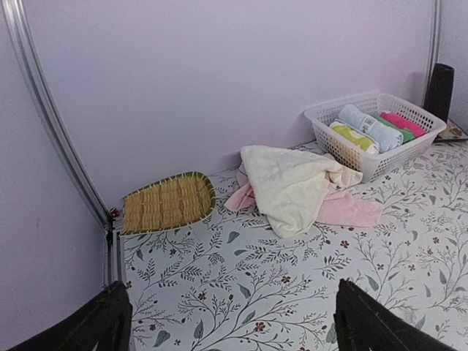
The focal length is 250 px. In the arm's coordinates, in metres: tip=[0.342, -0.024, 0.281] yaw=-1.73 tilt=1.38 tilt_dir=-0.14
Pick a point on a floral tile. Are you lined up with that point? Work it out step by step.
Floral tile: pixel (215, 284)
Spot straight below the gripper: below the image
Offset right in the image ≈ -0.064 m
Offset up in the image ≈ 0.154 m
Image right, in the arm's axes = (cos(yaw), sin(yaw)) = (cos(-1.73), sin(-1.73)) = (-0.159, -0.987)
Image up, in the arm's axes = (-sin(yaw), cos(yaw)) = (0.987, -0.159)
Move = offset right × image right + offset up × image up = -0.064 × (-0.159, -0.987) + 0.154 × (0.987, -0.159) = (0.162, 0.039) m
Goal = tip + move = (0.342, -0.024) + (0.162, 0.039) = (0.504, 0.015) m
Length of the move = √(0.162² + 0.039²) = 0.167 m
Lined up (within 0.02 m)? 0.167 ≥ 0.02, so no
